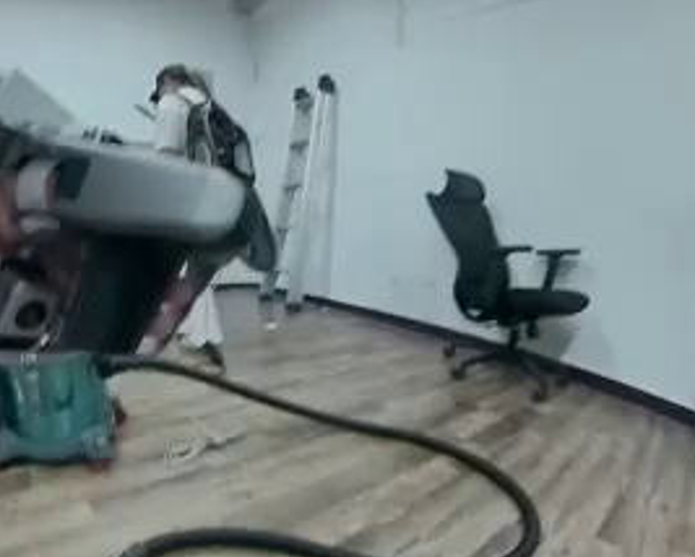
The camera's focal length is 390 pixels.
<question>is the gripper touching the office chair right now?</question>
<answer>no, the office chair is standing by the wall with nothing touching it.</answer>
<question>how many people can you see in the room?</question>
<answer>just one</answer>
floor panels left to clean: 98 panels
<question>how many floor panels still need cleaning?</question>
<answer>there are 98 panels left to clean.</answer>
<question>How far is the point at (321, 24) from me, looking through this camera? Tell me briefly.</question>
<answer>334 centimetres from the camera.</answer>
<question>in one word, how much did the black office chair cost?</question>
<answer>unknown</answer>
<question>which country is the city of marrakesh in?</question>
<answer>marrakesh is in morocco.</answer>
